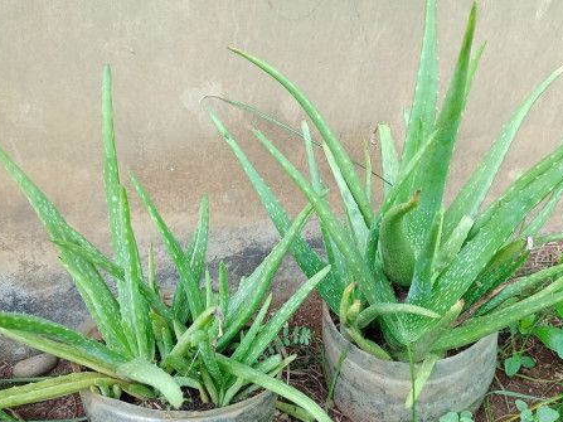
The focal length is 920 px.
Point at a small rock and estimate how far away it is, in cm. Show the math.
Location: (34, 365)
Opposite edges: (13, 373), (57, 359)
Apparent size = √((57 - 13)² + (373 - 359)²) = 46 px
Actual size ≈ 7.1 cm
Depth = focal length · actual size / apparent size = 920 · 7.1 / 46 = 142.0 cm
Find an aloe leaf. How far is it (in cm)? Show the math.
Location: (113, 194)
Opposite edges: (106, 66), (129, 325)
Apparent size = √((129 - 106)² + (325 - 66)²) = 260 px
Actual size ≈ 31.2 cm
Depth = focal length · actual size / apparent size = 920 · 31.2 / 260 = 110.4 cm
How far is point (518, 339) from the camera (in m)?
1.484
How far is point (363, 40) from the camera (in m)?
1.398
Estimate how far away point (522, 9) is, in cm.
148.7
